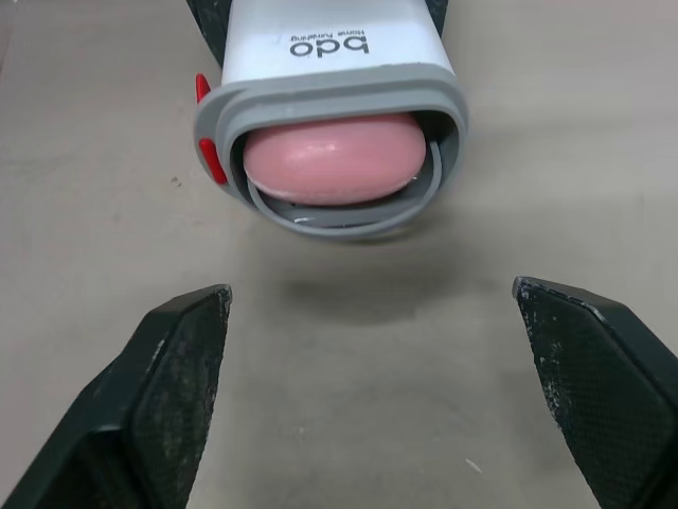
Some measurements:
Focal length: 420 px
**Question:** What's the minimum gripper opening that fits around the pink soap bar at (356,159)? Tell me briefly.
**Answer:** Something like 2.0cm.

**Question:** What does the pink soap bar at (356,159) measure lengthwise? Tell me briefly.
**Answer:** 4.4cm or so.

